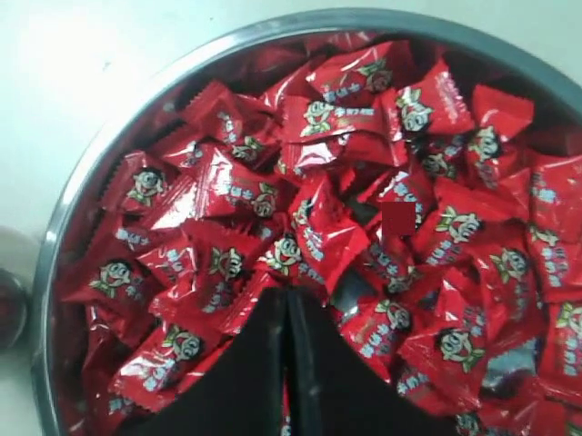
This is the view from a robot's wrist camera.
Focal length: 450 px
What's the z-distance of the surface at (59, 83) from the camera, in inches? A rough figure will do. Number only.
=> 9
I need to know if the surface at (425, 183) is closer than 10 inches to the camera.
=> Yep
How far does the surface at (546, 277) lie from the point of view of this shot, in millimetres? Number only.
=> 163
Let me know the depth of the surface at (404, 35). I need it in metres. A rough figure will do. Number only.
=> 0.16
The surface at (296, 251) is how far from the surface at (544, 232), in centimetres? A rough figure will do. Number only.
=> 9
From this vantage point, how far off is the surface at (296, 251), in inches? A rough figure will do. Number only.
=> 7
